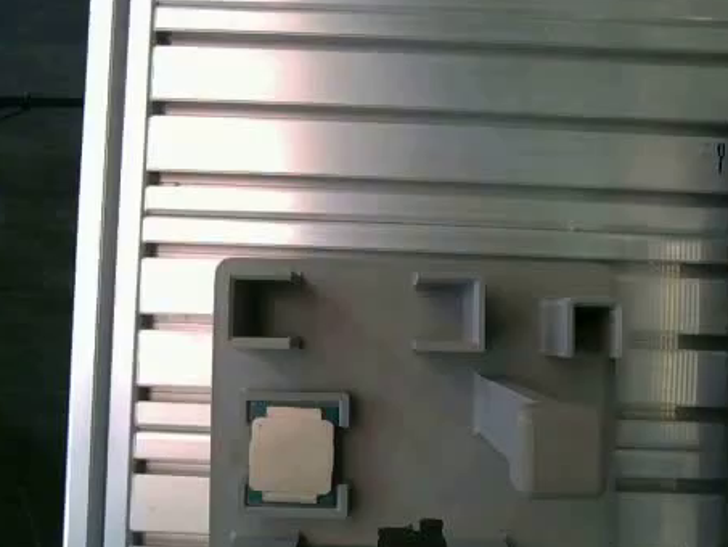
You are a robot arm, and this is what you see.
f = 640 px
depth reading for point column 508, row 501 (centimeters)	34
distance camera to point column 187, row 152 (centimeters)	36
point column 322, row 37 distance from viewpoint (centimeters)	37
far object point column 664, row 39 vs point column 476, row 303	point column 664, row 39
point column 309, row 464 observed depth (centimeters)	33
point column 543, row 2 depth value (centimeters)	36
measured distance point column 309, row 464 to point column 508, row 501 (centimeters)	11
